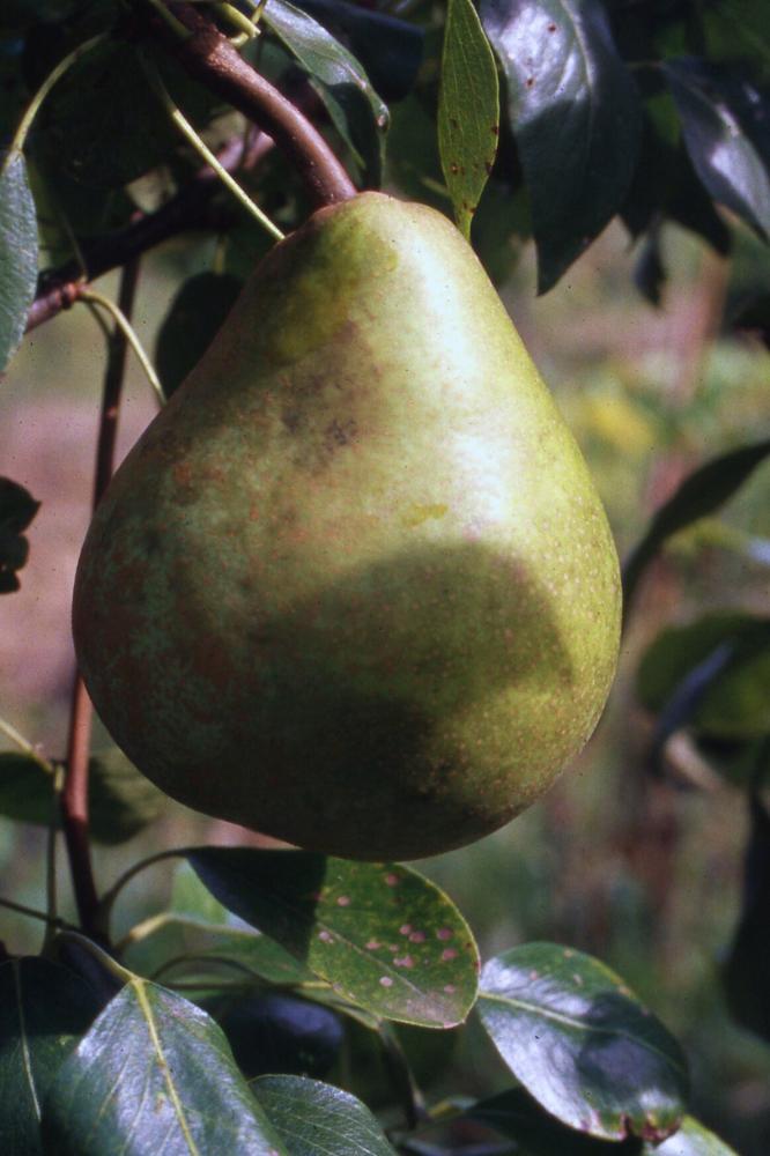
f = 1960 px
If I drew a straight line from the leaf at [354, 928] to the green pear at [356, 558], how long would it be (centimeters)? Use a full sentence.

Measured point to point, the leaf at [354, 928] and the green pear at [356, 558] are 8.4 cm apart.

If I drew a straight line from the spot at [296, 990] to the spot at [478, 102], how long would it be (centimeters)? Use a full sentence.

Measured point to point, the spot at [296, 990] and the spot at [478, 102] are 17.4 cm apart.

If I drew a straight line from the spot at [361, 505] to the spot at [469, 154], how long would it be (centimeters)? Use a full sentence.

Measured point to point, the spot at [361, 505] and the spot at [469, 154] are 6.2 cm apart.

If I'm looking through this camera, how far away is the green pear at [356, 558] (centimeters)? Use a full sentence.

The green pear at [356, 558] is at a depth of 28.0 cm.

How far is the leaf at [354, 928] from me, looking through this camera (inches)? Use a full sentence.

The distance between the lens and the leaf at [354, 928] is 13.2 in.

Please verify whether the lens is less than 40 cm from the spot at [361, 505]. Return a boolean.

True

